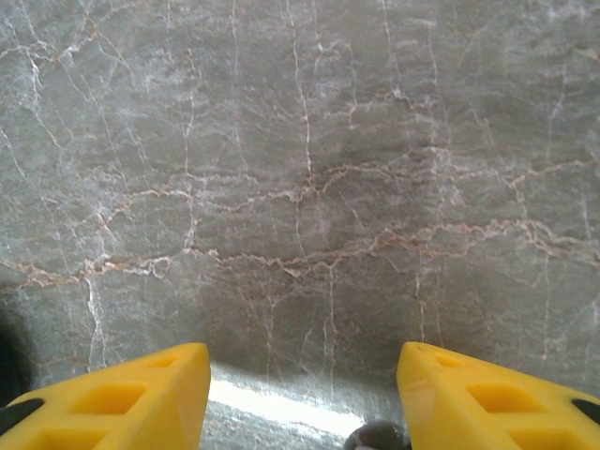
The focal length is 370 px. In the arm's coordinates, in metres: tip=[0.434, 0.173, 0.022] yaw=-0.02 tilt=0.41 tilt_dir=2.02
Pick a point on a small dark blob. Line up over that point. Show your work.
Small dark blob: pixel (374, 437)
Spot straight below the gripper: (308, 353)
Gap right in the picture ≈ 0.018 m
Gap up in the picture ≈ -0.023 m
Picture right, in the arm's axes = (cos(yaw), sin(yaw)) = (cos(-0.02), sin(-0.02)) = (1.000, -0.020)
Picture up, in the arm's axes = (-sin(yaw), cos(yaw)) = (0.020, 1.000)
Move = gap right · picture right + gap up · picture up = 0.018 · (1.000, -0.020) + (-0.023) · (0.020, 1.000) = (0.018, -0.023) m
Goal = tip + move = (0.434, 0.173) + (0.018, -0.023) = (0.452, 0.150) m
Distance to move = √(0.018² + (-0.023)²) = 0.029 m
Lined up to begin with (within 0.02 m)? 0.029 ≥ 0.02, so no
